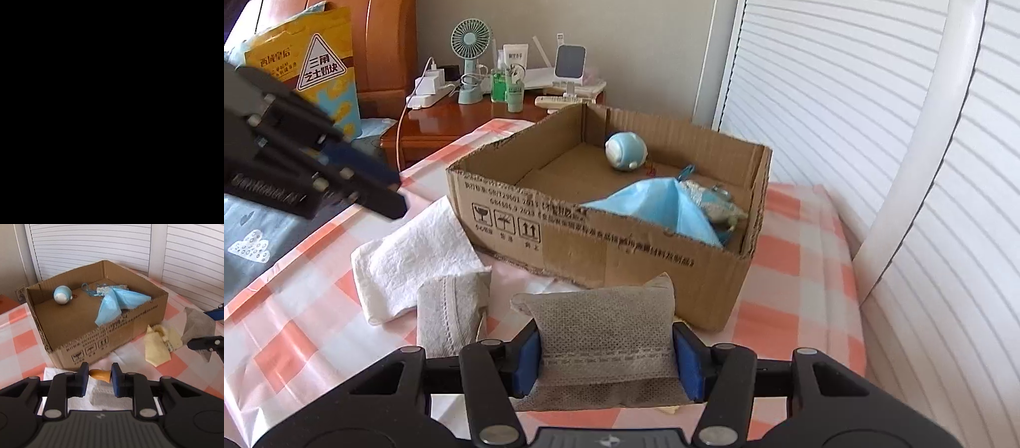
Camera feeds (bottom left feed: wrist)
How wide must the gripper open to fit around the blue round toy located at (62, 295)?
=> A gripper closing on the blue round toy located at (62, 295) needs an opening of about 4.7 cm.
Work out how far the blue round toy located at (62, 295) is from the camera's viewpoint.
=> Measured from the camera, the blue round toy located at (62, 295) is 37.8 cm away.
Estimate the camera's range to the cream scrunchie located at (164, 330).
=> The z-distance from the camera to the cream scrunchie located at (164, 330) is 31.8 cm.
